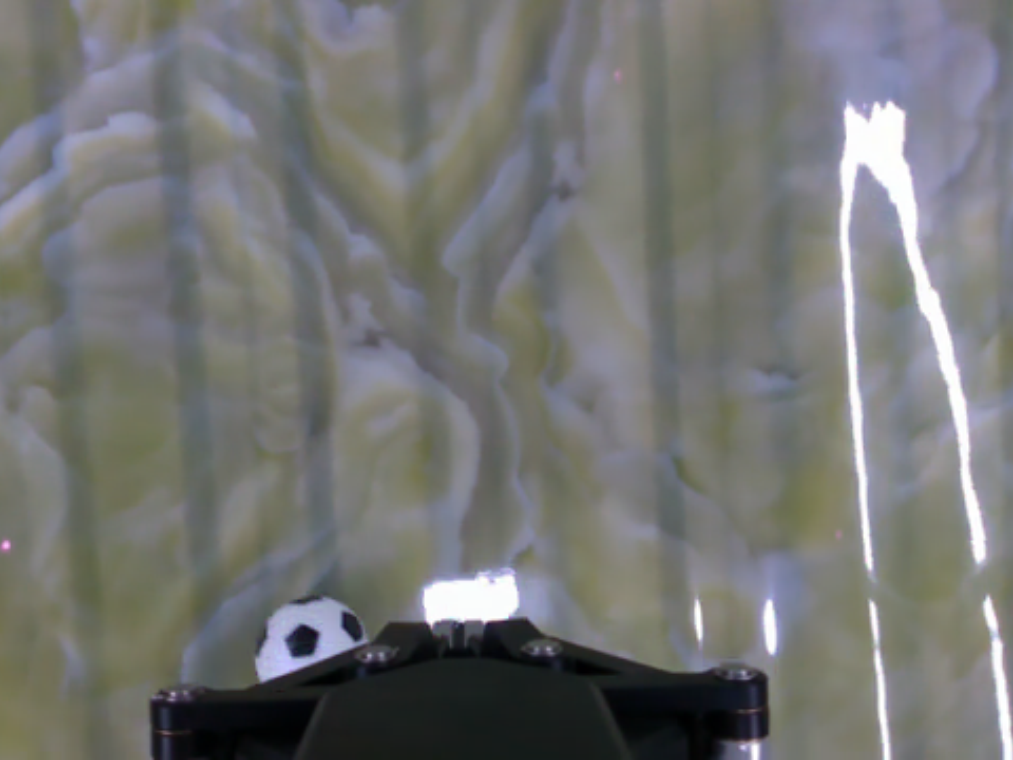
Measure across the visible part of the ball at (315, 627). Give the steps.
Real size ~ 3.5 cm
Opposite edges: (255, 650), (354, 613)
Size in the image = sqrt((354 - 255)**2 + (650 - 613)**2) = 106 px
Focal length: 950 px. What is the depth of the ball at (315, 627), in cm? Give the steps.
Depth = focal length * real size / size in the image = 950 * 3.5 / 106 = 31.4 cm
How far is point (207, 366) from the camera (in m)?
0.321
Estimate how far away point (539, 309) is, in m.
0.322
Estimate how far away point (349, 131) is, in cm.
31.7
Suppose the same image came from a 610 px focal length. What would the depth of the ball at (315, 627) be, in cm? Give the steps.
Depth = focal length * real size / size in the image = 610 * 3.5 / 106 = 20.1 cm
